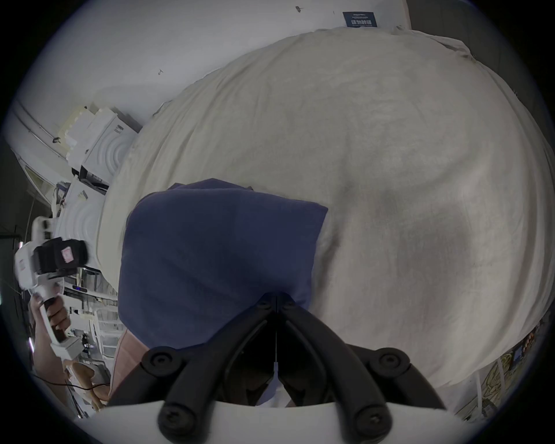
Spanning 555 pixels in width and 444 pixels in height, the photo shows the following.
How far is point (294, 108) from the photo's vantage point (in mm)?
178

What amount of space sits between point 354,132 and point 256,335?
7.04 inches

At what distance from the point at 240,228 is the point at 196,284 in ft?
0.193

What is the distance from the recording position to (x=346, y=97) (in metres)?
0.153

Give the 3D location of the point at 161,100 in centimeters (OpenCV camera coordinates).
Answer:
(-92.9, -97.3, 84.5)

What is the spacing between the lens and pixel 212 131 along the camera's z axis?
0.235 m

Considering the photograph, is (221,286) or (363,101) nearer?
(221,286)

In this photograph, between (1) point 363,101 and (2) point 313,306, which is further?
(1) point 363,101

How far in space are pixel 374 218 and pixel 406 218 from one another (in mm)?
25

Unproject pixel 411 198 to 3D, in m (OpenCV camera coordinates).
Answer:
(0.103, -0.018, 0.098)

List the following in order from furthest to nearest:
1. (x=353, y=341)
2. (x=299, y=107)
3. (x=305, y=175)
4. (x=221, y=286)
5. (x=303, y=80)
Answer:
(x=303, y=80) → (x=299, y=107) → (x=305, y=175) → (x=221, y=286) → (x=353, y=341)

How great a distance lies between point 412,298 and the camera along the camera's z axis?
0.262 feet

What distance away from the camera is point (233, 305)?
0.112 m

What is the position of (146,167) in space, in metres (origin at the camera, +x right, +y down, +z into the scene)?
(-0.358, -0.151, 0.339)

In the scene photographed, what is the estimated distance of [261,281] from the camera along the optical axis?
113 mm

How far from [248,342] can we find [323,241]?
8.5 cm

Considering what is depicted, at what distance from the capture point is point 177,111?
1.486 ft

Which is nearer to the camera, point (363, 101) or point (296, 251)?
point (296, 251)

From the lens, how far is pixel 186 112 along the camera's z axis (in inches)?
14.65

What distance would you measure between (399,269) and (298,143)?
14.4 centimetres

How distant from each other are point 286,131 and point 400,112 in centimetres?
13.5

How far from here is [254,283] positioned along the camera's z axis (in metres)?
0.114

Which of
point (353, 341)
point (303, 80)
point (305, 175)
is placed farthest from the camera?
point (303, 80)
